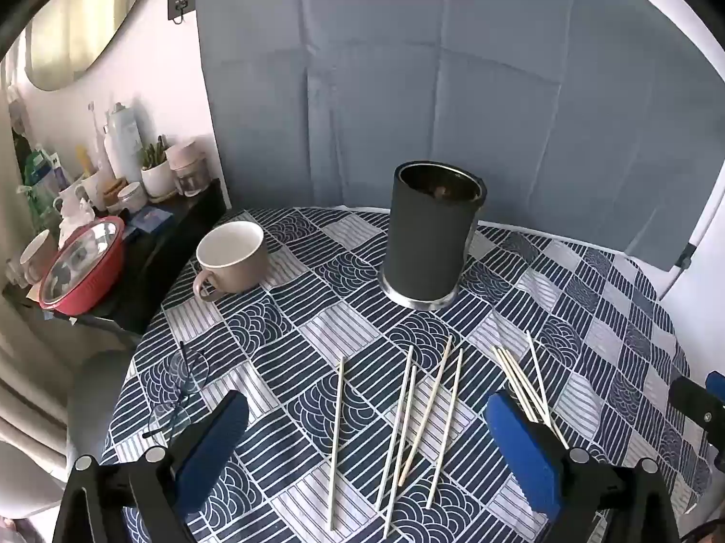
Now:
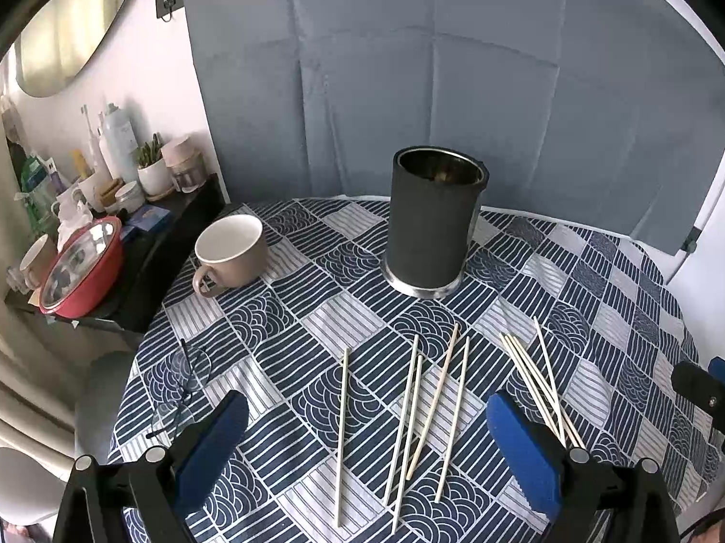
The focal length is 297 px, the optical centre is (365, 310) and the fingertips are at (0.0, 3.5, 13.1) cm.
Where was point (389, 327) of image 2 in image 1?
[385, 338]
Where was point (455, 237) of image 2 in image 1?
[452, 251]
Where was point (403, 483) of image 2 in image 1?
[395, 489]
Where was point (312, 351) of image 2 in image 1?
[309, 358]
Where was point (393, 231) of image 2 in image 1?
[392, 243]
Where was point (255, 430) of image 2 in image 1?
[250, 434]
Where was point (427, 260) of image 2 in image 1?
[424, 272]
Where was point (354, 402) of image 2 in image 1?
[349, 409]
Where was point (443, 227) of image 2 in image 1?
[440, 241]
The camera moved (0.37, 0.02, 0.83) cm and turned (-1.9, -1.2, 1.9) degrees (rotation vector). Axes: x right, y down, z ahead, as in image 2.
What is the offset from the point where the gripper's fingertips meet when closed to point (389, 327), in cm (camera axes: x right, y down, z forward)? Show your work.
Same point in image 1: (385, 338)
Lens distortion: small
Corrected for the turn = (385, 338) rotated by (1.9, 1.2, -1.9) degrees = (392, 327)
Parallax in x = 392 − 389 = 3 px, too small to triangulate
Depth by eye ≈ 35.6 cm
Right of the camera = (x − centre x) × depth / focal length = (389 − 365) × 35.6 / 297 = 2.9 cm
Down from the camera = (y − centre y) × depth / focal length = (327 − 310) × 35.6 / 297 = 2.0 cm
From the fingertips = (right, down, depth) − fingertips = (2.9, 2.0, 35.6) − (0.0, 3.5, 13.1) = (2.9, -1.5, 22.5) cm
Between the fingers? no
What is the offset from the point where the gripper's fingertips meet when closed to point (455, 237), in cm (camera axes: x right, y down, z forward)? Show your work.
Same point in image 1: (452, 251)
Lens distortion: small
Corrected for the turn = (452, 251) rotated by (1.9, 1.2, -1.9) degrees = (457, 237)
Parallax in x = 457 − 455 = 2 px, too small to triangulate
Depth by eye ≈ 31.3 cm
Right of the camera ≈ 10.0 cm
Down from the camera ≈ -8.2 cm
From the fingertips = (right, down, depth) − fingertips = (10.0, -8.2, 31.3) − (0.0, 3.5, 13.1) = (10.0, -11.7, 18.2) cm
Between the fingers? no
